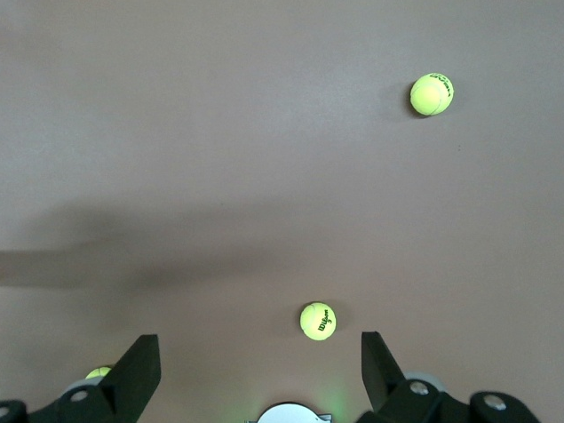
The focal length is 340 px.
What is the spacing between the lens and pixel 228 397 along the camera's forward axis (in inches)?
28.80

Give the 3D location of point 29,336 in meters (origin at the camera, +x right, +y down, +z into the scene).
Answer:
(-0.525, 0.260, 0.710)

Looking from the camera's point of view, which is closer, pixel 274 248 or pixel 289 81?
pixel 289 81

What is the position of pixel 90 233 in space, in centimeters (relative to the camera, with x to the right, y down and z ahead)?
(-37.2, 4.2, 66.3)

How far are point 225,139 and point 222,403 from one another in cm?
55.5

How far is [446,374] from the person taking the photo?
0.712 m

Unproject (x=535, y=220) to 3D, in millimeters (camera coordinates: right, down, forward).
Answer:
(481, 18, 644)

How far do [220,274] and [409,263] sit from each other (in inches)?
14.50

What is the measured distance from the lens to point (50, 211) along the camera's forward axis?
0.656 meters

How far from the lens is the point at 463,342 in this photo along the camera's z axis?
27.43 inches

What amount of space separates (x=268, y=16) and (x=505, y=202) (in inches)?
21.51

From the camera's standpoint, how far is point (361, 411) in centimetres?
73.3

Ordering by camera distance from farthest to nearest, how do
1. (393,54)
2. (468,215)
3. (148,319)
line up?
(148,319)
(468,215)
(393,54)

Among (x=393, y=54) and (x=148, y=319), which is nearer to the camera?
(x=393, y=54)

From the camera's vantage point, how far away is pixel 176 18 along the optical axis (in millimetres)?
585

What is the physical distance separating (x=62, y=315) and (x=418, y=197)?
0.747 m

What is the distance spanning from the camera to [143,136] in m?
0.626

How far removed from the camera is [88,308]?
695 millimetres

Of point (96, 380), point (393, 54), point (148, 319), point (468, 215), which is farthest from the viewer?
point (148, 319)

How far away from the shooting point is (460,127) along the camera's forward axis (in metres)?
0.613

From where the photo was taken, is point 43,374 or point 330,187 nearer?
point 330,187

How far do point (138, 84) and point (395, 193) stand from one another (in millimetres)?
505

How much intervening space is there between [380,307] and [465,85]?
0.442 metres
